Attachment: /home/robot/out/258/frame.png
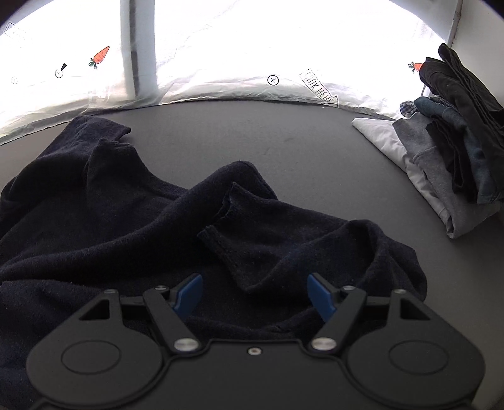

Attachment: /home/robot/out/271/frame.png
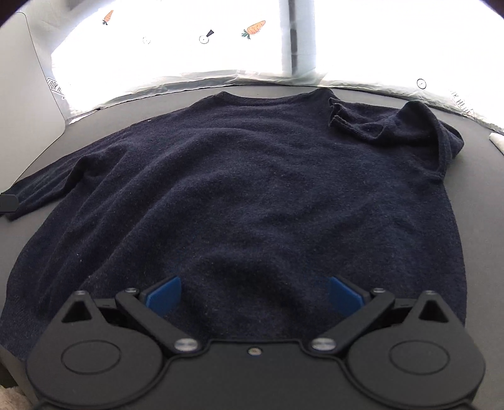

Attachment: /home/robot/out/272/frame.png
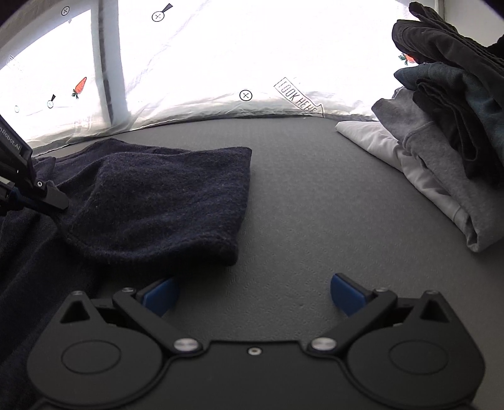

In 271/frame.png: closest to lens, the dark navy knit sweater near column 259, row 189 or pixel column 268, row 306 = Pixel column 268, row 306.
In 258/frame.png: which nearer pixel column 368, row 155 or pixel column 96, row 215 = Pixel column 96, row 215.
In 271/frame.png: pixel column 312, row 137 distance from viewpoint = 29.9 centimeters.
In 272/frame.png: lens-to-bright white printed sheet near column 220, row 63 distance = 43.6 centimeters.
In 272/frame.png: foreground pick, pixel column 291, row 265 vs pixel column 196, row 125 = Pixel column 291, row 265.
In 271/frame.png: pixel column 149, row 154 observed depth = 29.4 centimeters.
